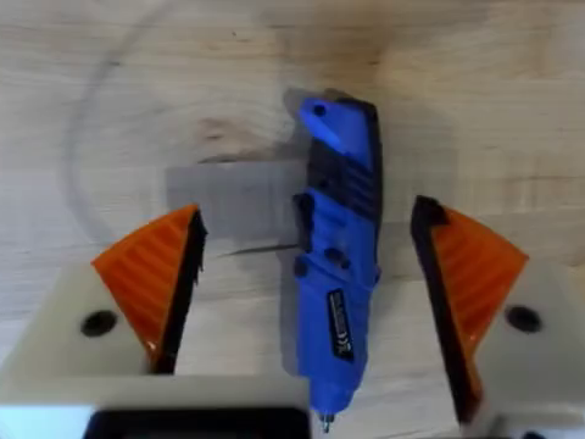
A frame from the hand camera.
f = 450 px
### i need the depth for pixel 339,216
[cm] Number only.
26.2

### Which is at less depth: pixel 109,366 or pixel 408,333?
pixel 109,366

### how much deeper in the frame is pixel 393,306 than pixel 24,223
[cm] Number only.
5.8

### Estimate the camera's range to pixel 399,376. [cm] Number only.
34.3

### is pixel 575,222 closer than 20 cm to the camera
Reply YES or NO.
NO

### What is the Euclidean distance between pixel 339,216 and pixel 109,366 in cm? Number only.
15.3

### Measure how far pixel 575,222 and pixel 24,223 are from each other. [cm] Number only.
37.9

